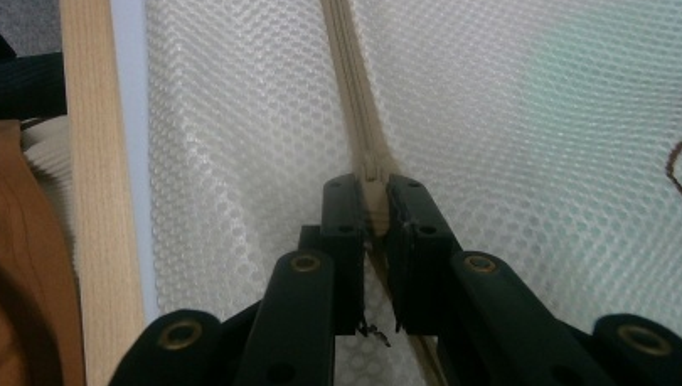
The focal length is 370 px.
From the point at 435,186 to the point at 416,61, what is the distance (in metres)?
0.052

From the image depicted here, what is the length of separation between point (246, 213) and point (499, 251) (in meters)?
0.082

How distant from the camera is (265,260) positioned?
0.394ft

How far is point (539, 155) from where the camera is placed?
0.129 m

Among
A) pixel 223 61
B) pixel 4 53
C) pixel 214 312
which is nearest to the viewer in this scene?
pixel 214 312

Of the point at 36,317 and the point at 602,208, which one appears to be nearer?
the point at 602,208

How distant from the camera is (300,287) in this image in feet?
0.211

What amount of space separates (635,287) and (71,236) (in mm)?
224

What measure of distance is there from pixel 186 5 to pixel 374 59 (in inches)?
3.15

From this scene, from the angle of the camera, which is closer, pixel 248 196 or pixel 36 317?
pixel 248 196

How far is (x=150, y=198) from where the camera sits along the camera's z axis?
0.126 m

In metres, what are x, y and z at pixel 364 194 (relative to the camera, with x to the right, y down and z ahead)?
(0.006, 0.000, 0.099)

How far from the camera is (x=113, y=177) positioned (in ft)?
0.455

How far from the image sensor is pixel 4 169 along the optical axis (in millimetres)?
169

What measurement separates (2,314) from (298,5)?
0.581 ft

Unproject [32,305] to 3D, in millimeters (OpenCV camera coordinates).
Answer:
(-137, 50, 159)

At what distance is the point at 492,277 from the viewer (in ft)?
0.219

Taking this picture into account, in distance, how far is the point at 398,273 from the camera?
0.082m

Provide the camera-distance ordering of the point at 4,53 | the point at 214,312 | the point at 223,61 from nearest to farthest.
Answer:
the point at 214,312 → the point at 223,61 → the point at 4,53

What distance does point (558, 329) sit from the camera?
0.055 m

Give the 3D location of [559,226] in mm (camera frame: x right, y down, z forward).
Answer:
(72, 11, 121)

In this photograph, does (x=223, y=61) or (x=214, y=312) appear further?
(x=223, y=61)

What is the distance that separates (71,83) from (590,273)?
20.5 cm
